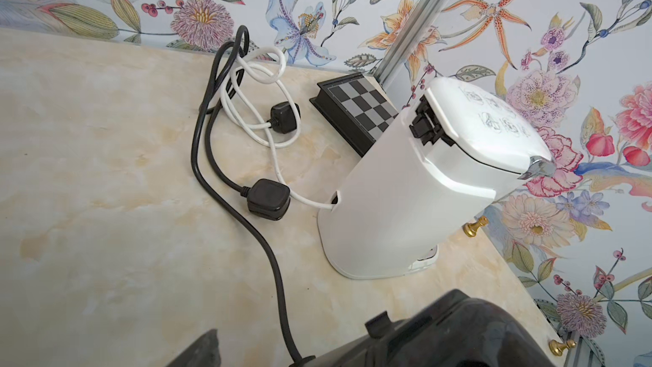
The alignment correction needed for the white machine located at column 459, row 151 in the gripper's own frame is 8 cm to the right and 1 cm up.
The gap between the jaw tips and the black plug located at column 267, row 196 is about 26 cm.
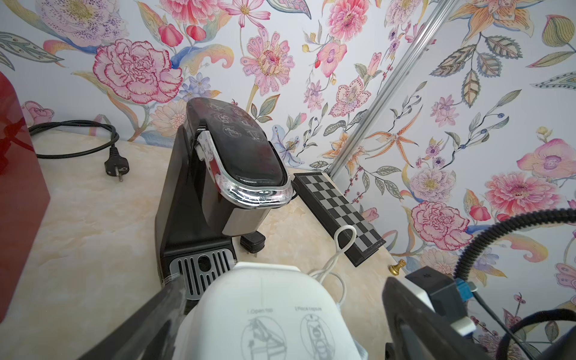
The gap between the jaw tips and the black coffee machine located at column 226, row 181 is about 12 cm.
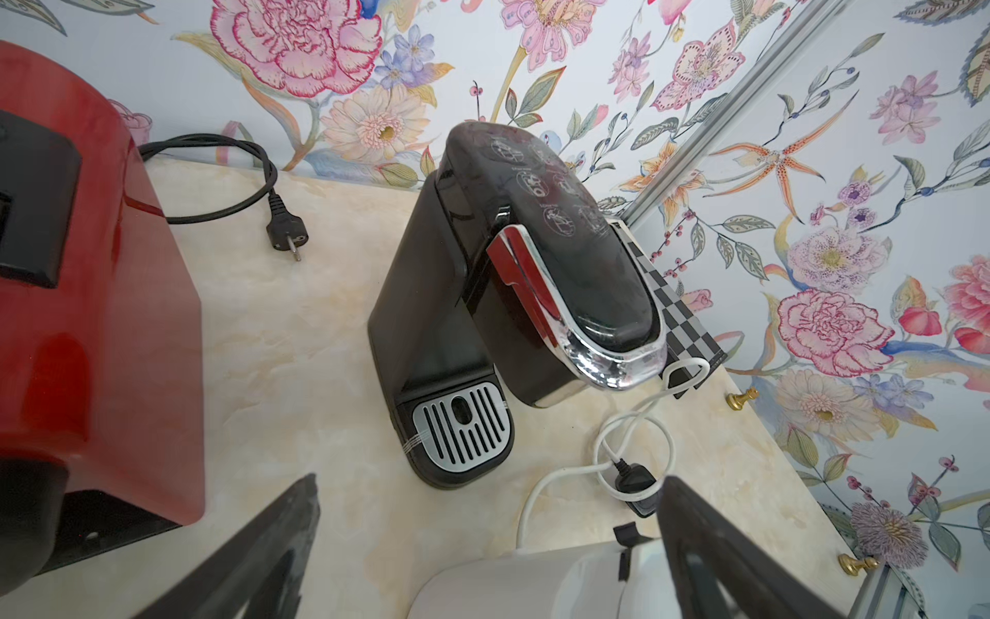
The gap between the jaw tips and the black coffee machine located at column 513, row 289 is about 12 cm.
